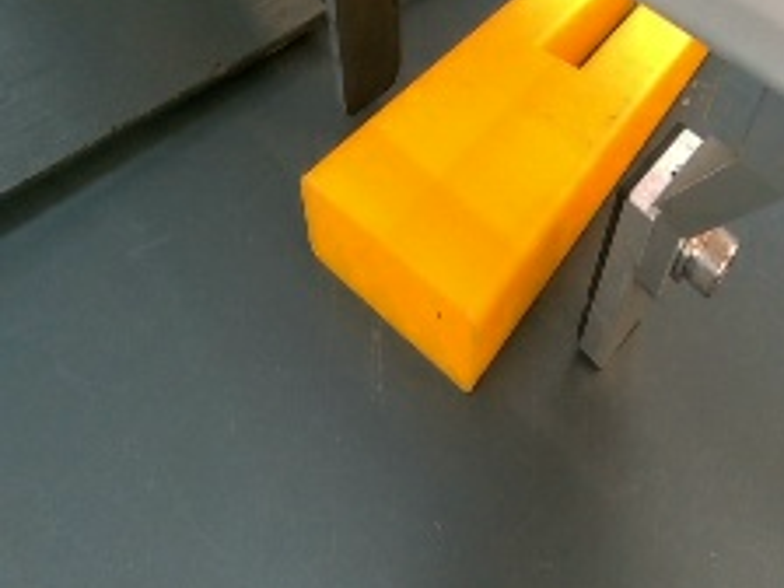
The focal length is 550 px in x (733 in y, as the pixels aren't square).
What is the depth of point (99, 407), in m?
0.120
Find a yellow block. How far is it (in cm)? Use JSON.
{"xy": [449, 211], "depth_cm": 12.5}
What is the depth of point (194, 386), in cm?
12.4
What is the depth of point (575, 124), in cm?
14.2
